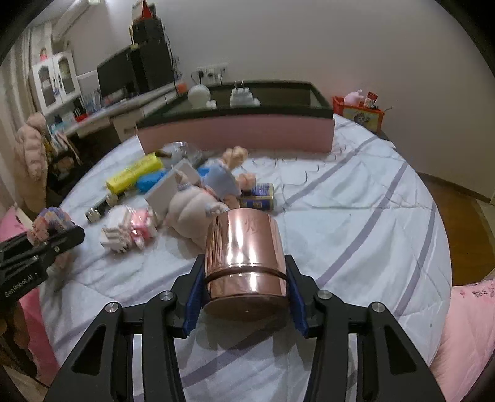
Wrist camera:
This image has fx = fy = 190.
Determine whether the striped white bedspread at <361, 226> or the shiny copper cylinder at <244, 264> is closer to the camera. The shiny copper cylinder is closer.
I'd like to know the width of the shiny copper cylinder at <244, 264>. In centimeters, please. It measures about 4.1 centimeters.
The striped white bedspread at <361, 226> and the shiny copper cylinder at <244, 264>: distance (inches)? Looks like 4.1 inches.
